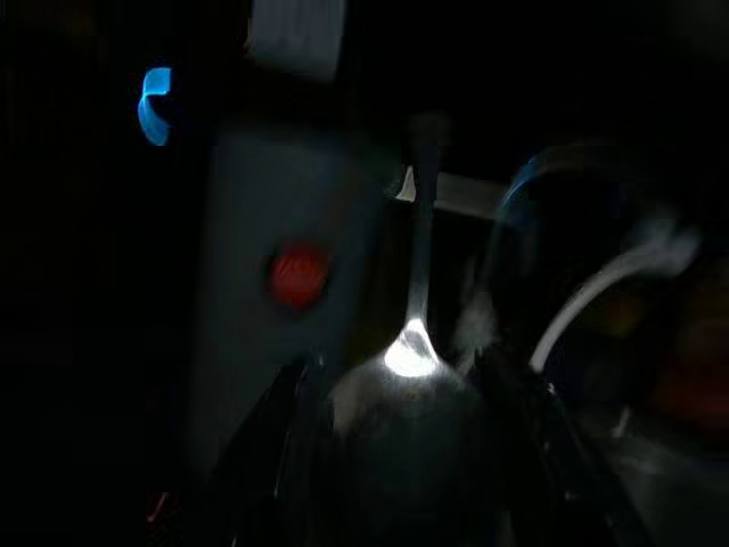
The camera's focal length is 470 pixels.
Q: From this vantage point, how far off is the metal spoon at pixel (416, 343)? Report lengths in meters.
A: 0.110 m
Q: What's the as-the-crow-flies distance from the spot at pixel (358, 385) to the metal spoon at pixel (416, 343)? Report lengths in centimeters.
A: 1.9 cm
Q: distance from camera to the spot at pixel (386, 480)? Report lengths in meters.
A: 0.099 m
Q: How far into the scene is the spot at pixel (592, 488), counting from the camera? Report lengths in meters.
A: 0.067 m
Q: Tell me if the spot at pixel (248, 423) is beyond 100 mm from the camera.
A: No
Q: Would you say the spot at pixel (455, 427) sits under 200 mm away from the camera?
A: Yes
